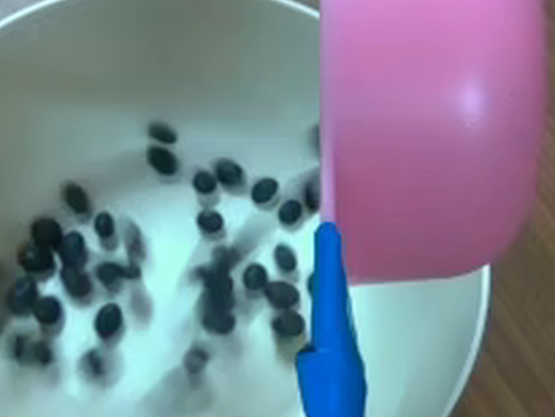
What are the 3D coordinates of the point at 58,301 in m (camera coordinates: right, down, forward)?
(-0.070, 0.030, 0.290)

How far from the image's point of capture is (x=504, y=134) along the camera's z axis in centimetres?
13.4

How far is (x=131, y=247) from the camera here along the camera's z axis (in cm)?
30.1

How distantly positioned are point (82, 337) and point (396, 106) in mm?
184

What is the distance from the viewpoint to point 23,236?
0.962 feet

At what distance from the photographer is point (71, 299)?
0.29 metres

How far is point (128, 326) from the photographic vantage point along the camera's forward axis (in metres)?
0.29

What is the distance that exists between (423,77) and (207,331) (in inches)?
7.05

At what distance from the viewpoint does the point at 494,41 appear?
132 mm

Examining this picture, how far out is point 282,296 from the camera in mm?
299

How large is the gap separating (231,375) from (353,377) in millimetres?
204

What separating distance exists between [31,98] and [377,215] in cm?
16.9

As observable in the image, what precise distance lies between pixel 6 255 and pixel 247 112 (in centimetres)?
9.1

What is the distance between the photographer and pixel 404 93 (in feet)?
0.43

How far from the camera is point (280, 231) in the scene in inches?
12.05

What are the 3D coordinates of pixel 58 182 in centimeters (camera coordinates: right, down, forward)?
(-7.2, -0.8, 29.8)

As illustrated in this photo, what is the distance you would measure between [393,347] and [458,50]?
15.2 cm

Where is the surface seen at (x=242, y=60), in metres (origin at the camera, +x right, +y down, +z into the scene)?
(-0.011, -0.048, 0.287)
